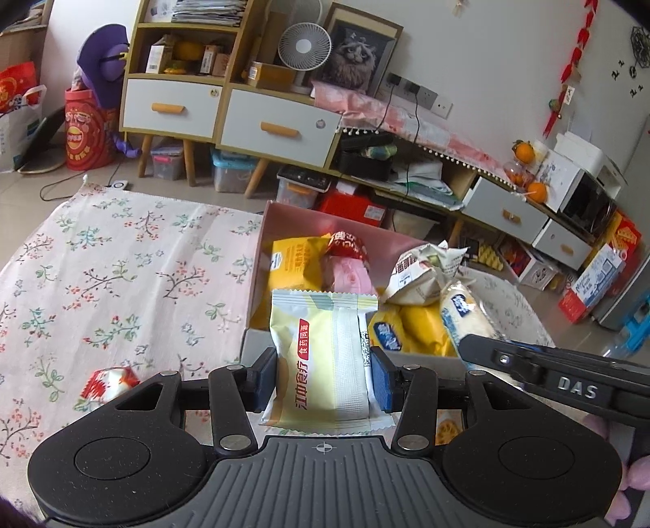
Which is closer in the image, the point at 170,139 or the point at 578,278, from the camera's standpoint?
the point at 170,139

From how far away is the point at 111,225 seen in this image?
0.298 meters

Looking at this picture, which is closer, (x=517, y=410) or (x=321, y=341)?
(x=517, y=410)

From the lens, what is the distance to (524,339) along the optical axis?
0.391 m

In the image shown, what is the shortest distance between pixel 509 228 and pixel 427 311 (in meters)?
1.141

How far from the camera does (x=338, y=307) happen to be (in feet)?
0.512

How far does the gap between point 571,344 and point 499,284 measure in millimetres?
1164

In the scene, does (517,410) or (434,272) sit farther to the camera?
(434,272)

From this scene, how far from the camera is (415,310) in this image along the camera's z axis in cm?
30.4

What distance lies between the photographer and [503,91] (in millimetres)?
1021

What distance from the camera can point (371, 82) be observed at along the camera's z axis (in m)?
1.021

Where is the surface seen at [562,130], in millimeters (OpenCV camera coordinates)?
(1240, -792, 1075)

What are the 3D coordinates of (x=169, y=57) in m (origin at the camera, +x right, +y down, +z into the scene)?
(-0.551, -0.789, 0.747)

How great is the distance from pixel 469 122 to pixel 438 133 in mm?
335

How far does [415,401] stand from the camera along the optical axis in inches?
3.06

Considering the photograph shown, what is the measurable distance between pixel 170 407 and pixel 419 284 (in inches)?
9.40

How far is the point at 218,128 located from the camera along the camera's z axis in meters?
0.877

